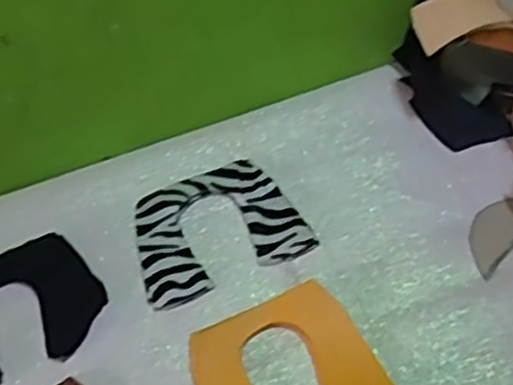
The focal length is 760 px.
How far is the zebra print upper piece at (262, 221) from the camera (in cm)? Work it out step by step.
Edge pixels: (145, 293), (310, 226)
Real size ≈ 16.6 cm
Size in pixels = sqrt((310 - 145)^2 + (293 - 226)^2) = 178 px
Depth = focal length * real size / size in pixels = 760 * 16.6 / 178 = 70.9 cm
